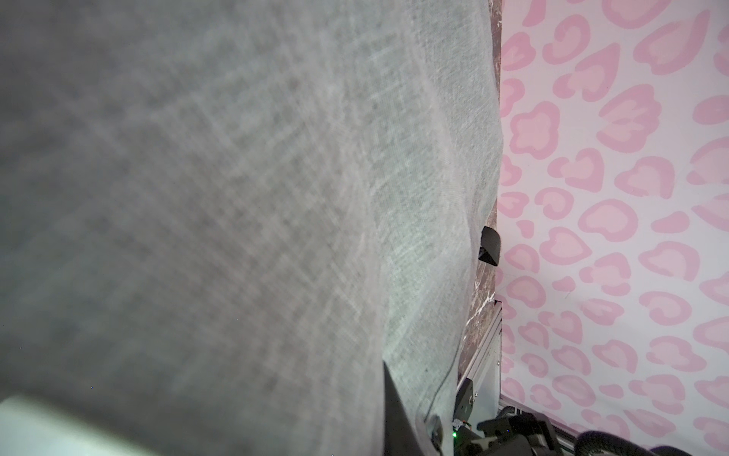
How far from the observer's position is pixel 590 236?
46.0 cm

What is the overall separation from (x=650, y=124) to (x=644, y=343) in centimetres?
35.8

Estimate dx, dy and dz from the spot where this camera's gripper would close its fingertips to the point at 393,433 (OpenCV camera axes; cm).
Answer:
(0.9, -0.5, -3.5)

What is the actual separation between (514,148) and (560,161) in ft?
0.256

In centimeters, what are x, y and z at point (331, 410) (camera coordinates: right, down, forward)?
(-0.7, 4.6, 6.9)

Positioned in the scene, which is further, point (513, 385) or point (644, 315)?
point (513, 385)

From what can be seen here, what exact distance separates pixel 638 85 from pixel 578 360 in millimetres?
490

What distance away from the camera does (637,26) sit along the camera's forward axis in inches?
14.18

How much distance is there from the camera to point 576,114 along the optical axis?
42.5 centimetres

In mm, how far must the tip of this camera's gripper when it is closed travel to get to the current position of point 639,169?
553

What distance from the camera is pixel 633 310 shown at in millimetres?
455

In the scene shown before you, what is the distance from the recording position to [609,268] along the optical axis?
457 millimetres

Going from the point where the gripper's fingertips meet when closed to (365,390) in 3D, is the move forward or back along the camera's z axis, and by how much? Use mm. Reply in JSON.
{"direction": "back", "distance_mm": 24}

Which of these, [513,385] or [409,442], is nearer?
[409,442]

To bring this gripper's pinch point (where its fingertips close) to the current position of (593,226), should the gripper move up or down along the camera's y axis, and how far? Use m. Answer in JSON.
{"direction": "up", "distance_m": 0.052}

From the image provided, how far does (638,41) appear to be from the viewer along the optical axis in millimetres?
363

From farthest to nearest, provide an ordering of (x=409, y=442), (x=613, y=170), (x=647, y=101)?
(x=613, y=170)
(x=647, y=101)
(x=409, y=442)

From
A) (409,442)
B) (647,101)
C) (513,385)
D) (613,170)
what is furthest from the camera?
(513,385)

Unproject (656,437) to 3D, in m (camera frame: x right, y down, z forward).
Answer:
(0.576, 0.378, 0.489)

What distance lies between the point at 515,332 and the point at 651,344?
217mm

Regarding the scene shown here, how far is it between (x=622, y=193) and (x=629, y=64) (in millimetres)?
181

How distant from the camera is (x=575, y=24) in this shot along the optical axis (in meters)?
0.398

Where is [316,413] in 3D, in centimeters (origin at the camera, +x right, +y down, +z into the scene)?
(-1.0, 4.3, 6.4)

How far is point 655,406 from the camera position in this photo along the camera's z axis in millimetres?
476

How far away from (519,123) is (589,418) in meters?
0.617

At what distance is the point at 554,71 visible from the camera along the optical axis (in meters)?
0.429

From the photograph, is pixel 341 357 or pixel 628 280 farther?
pixel 628 280
